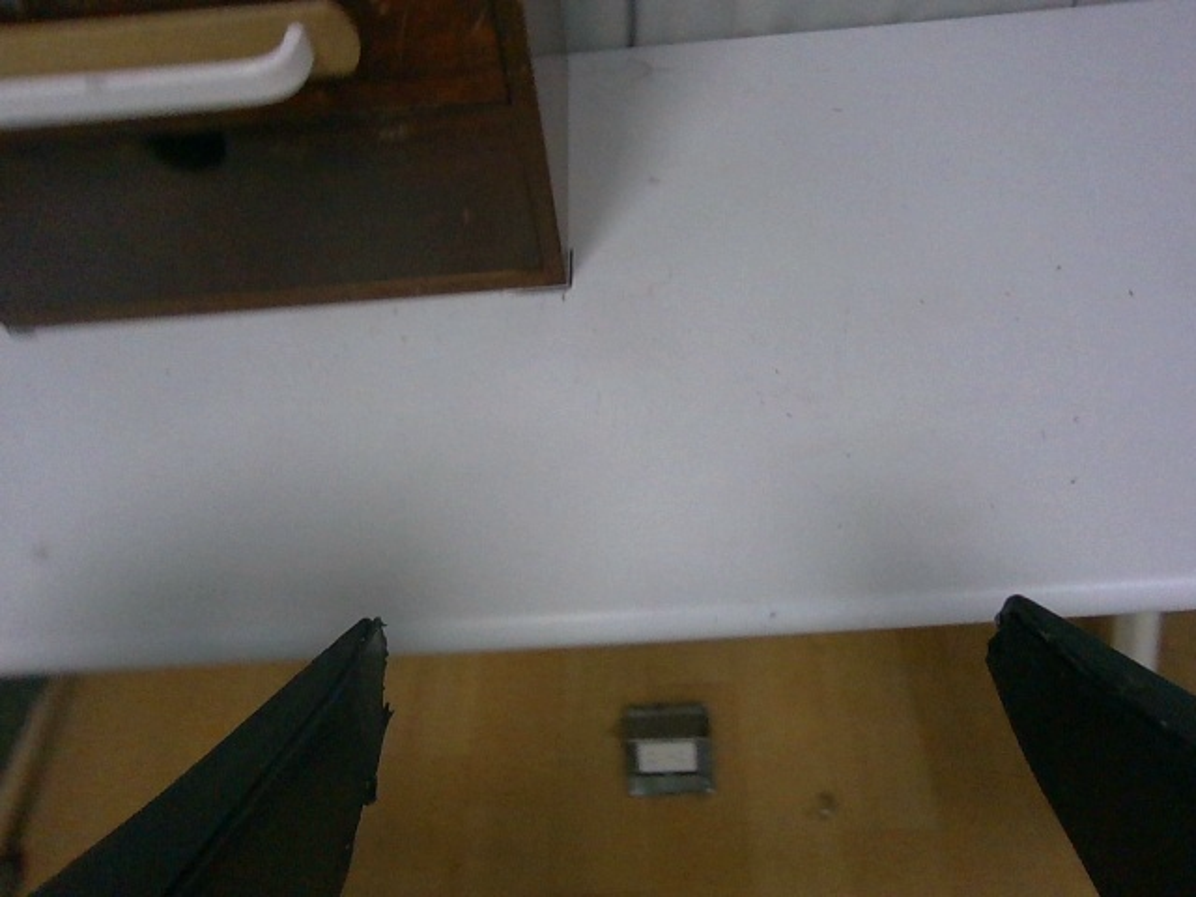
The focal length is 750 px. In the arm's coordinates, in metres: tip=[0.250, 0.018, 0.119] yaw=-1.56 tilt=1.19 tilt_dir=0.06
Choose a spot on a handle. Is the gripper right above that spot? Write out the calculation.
Handle: pixel (159, 85)
Going straight down, the gripper lands at: (685, 874)
Offset right in the image: about -0.189 m
Offset up in the image: about 0.252 m
Image right, in the arm's axes = (cos(yaw), sin(yaw)) = (cos(-1.56), sin(-1.56)) = (0.011, -1.000)
Image up, in the arm's axes = (-sin(yaw), cos(yaw)) = (1.000, 0.011)
Move = offset right * image right + offset up * image up = -0.189 * (0.011, -1.000) + 0.252 * (1.000, 0.011) = (0.250, 0.192) m
Target = tip + move = (0.250, 0.018) + (0.250, 0.192) = (0.500, 0.210) m
Distance to move = sqrt(0.250^2 + 0.192^2) = 0.315 m
Lined up (within 0.02 m)? 0.315 >= 0.02, so no
